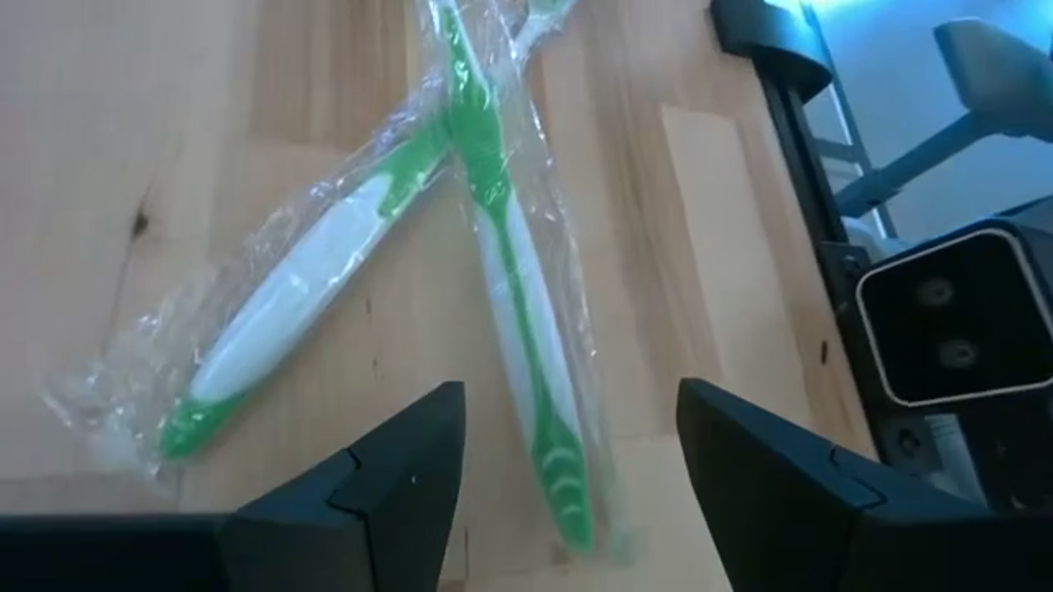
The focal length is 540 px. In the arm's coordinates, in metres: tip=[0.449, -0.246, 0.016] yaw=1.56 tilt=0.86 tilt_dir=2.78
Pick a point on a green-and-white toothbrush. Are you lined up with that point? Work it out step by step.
Green-and-white toothbrush: pixel (524, 314)
Where the gripper would land if lowered vertically: (554, 408)
Offset right in the picture ≈ -0.008 m
Offset up in the picture ≈ 0.022 m
Picture right, in the arm's axes = (cos(yaw), sin(yaw)) = (cos(1.56), sin(1.56)) = (0.011, 1.000)
Picture up, in the arm's axes = (-sin(yaw), cos(yaw)) = (-1.000, 0.011)
Move = offset right × picture right + offset up × picture up = -0.008 × (0.011, 1.000) + 0.022 × (-1.000, 0.011) = (-0.022, -0.008) m
Goal = tip + move = (0.449, -0.246) + (-0.022, -0.008) = (0.427, -0.254) m
Distance to move = √((-0.022)² + (-0.008)²) = 0.023 m
Lined up (within 0.02 m)? 0.023 ≥ 0.02, so no
